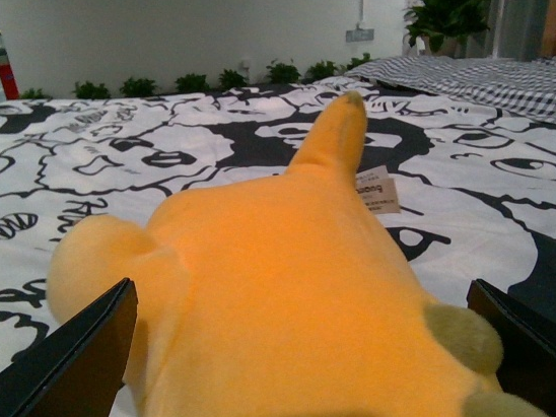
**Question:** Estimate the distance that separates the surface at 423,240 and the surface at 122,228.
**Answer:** Approximately 27.9 cm

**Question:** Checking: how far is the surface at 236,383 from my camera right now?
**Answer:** Approximately 9.1 cm

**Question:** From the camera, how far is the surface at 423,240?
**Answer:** Approximately 35.7 cm

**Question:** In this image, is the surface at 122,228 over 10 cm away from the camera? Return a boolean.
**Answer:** True

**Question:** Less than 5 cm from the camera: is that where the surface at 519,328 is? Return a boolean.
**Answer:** False

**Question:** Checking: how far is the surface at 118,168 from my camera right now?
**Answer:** Approximately 60.3 cm

